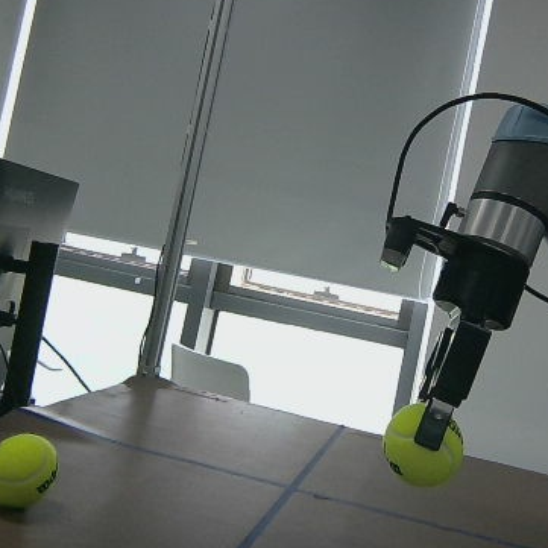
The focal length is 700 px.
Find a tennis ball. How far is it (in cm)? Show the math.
Position in the image: (20, 471)
Opposite edges: (19, 434), (19, 507)
Size in the image = 507 - 434 = 73 px
True size: about 6.7 cm
Distance = focal length * true size / size in the image = 700 * 6.7 / 73 = 64.2 cm
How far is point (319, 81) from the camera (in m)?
2.619
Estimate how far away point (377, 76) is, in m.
2.598
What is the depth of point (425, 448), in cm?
57.6
